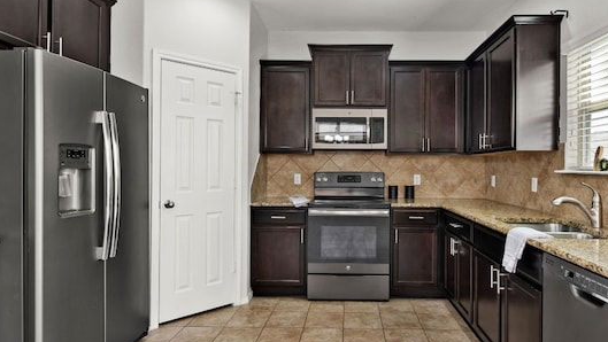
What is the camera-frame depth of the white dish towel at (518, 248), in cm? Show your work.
Edges: (504, 270), (545, 232)
True size across the view ≈ 28.5 cm
Apparent size = √((545 - 504)² + (270 - 232)²) = 56 px
Focal length ≈ 380 px
Distance = focal length · true size / apparent size = 380 · 28.5 / 56 = 193.4 cm
